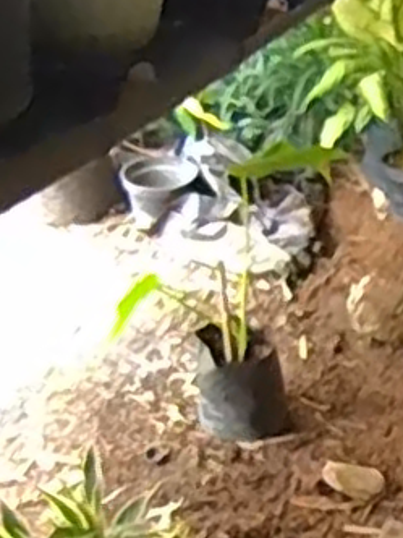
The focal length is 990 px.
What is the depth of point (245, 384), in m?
1.628
